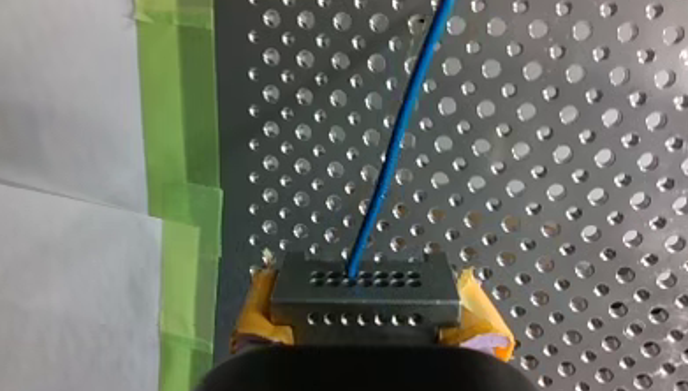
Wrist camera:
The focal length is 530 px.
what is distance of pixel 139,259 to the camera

35.8cm.

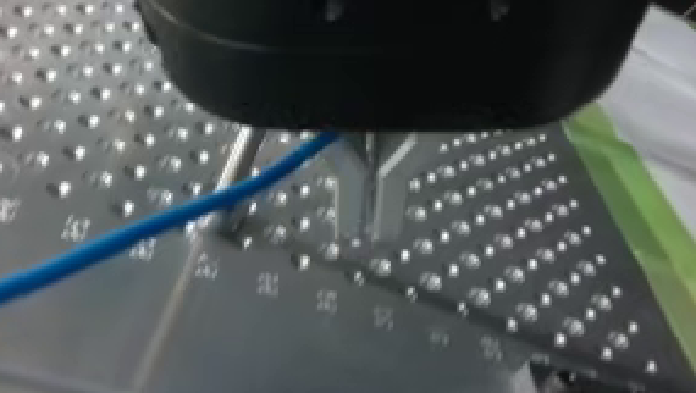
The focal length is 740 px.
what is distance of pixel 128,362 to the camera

18.7cm.

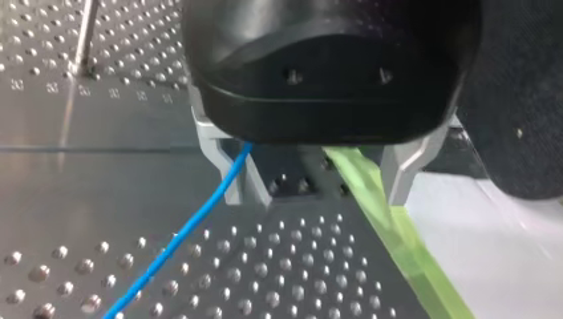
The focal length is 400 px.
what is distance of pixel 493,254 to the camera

41.0cm.

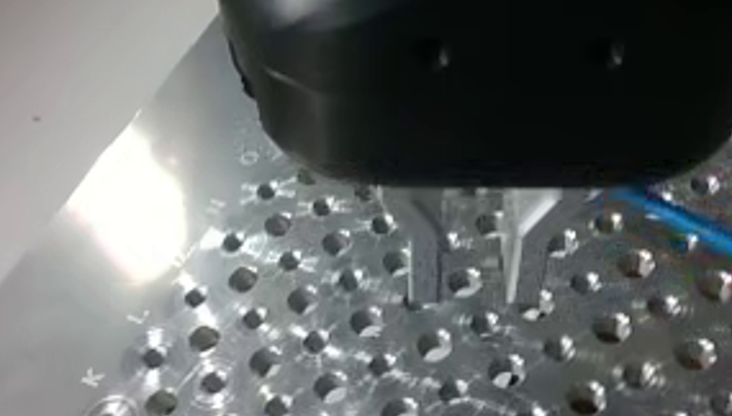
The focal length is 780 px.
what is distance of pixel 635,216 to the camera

21.0cm.

